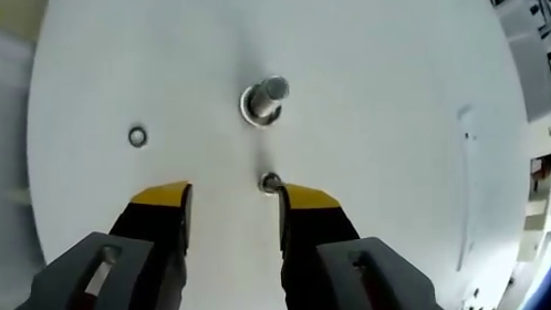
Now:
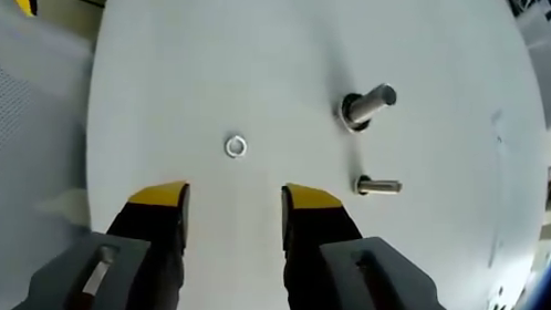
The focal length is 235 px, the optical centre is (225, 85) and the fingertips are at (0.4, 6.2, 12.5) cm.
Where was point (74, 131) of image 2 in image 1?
[17, 130]
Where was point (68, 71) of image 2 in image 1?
[12, 72]
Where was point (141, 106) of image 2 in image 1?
[65, 103]
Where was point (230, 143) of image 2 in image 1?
[133, 135]
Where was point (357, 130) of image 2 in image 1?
[264, 124]
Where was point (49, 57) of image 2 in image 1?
out of view
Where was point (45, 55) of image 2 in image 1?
out of view
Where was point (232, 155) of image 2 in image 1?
[135, 146]
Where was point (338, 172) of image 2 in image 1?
[242, 169]
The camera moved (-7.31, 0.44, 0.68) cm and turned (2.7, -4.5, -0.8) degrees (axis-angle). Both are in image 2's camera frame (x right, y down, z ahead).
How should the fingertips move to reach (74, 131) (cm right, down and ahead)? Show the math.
Same point in image 1: (17, 130)
Lens distortion: too large to triangulate
Depth by eye ~ 20.9 cm
Right of the camera ~ -16.0 cm
Down from the camera ~ 4.9 cm
From the fingertips = (right, down, depth) - fingertips = (-16.0, 4.9, 20.9) - (0.4, 6.2, 12.5) = (-16.4, -1.3, 8.4) cm
Would the fingertips close on that exact spot? no
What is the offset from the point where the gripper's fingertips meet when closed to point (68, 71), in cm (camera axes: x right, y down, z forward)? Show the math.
Same point in image 1: (12, 72)
Lens distortion: too large to triangulate
Depth by eye ~ 21.5 cm
Right of the camera ~ -17.2 cm
Down from the camera ~ -1.5 cm
From the fingertips = (right, down, depth) - fingertips = (-17.2, -1.5, 21.5) - (0.4, 6.2, 12.5) = (-17.6, -7.7, 9.0) cm
Would the fingertips close on that exact spot? no
